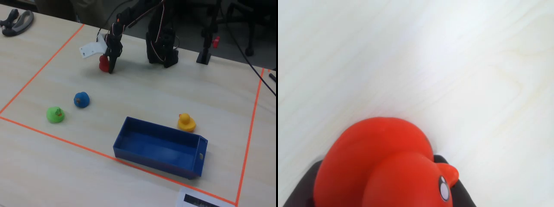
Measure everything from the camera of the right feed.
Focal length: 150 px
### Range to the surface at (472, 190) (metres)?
0.117

